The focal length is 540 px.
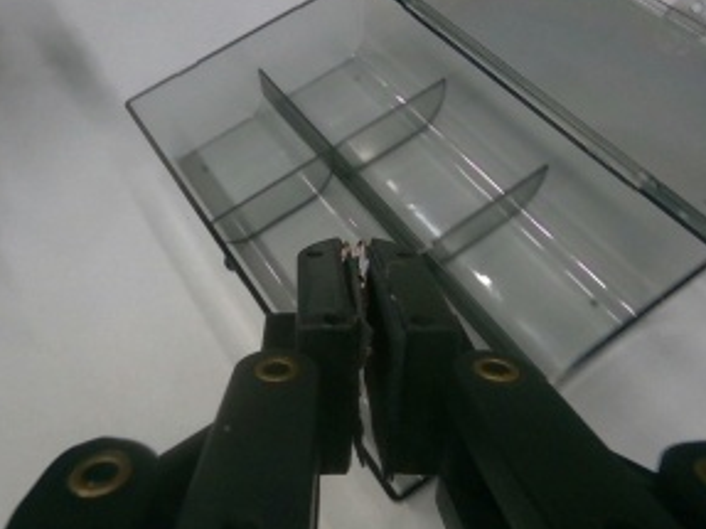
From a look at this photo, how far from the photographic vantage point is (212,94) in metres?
0.23

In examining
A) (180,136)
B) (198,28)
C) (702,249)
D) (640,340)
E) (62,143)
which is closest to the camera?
(702,249)

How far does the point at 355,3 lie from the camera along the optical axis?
0.807 feet

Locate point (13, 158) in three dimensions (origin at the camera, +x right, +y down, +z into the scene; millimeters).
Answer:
(-177, -55, 261)

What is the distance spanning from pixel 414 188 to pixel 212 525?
0.663 ft

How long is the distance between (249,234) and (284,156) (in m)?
0.04

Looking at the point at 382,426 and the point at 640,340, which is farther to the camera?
the point at 640,340

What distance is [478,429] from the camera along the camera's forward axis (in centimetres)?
6.4

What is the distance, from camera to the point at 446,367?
7.7 cm

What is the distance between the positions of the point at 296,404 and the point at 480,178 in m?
0.19

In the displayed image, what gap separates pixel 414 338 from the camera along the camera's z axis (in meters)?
0.07

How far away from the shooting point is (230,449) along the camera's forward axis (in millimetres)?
57

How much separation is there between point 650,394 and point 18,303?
25.4 centimetres

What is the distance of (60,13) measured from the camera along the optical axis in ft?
1.02

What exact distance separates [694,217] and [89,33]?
1.029ft

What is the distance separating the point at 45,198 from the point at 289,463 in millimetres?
248

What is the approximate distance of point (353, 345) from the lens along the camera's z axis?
0.08 m

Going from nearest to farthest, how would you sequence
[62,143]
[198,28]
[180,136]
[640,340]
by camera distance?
[640,340] → [180,136] → [62,143] → [198,28]

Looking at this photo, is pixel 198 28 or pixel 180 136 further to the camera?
pixel 198 28

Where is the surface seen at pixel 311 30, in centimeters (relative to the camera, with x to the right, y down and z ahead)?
(-1.9, -10.7, 24.3)

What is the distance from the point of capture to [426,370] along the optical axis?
0.253ft

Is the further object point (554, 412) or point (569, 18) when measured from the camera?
point (569, 18)

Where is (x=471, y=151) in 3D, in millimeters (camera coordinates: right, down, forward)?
(51, -50, 241)
